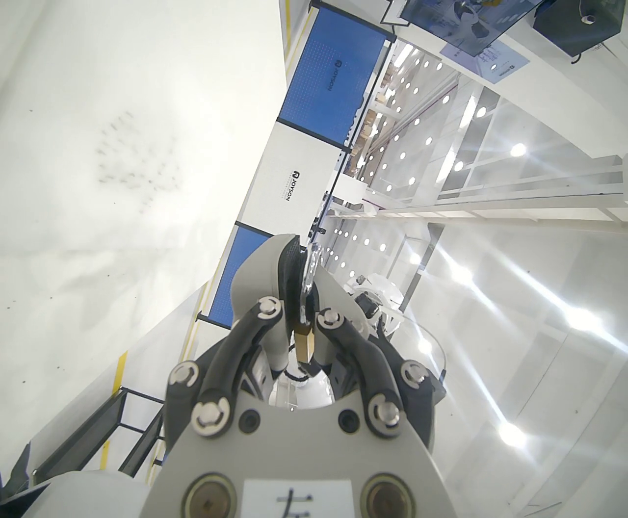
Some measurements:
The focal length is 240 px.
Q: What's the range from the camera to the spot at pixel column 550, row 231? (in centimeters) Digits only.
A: 504.6
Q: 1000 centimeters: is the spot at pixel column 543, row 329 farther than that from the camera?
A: nope
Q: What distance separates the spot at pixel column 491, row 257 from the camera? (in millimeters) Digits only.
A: 6009
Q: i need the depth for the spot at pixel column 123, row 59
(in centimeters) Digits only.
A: 15.0
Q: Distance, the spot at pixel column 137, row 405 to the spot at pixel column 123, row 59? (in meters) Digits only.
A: 3.539
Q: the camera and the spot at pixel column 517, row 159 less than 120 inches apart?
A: nope
